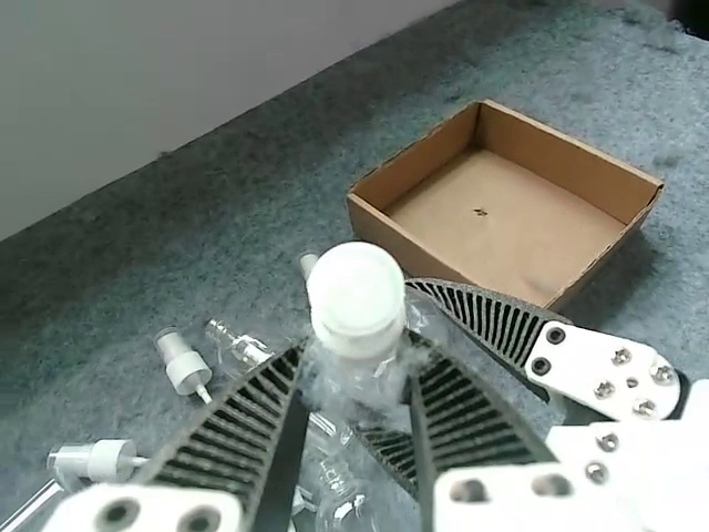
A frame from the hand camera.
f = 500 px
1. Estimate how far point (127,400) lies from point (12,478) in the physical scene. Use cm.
About 7cm, straight-line.
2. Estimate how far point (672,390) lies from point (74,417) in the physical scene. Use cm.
About 32cm, straight-line.
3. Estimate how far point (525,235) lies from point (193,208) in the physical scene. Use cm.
About 27cm, straight-line.
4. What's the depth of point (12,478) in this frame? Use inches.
That's 11in.
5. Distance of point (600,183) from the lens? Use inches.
About 14in.
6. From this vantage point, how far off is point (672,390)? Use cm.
It's about 13cm away.
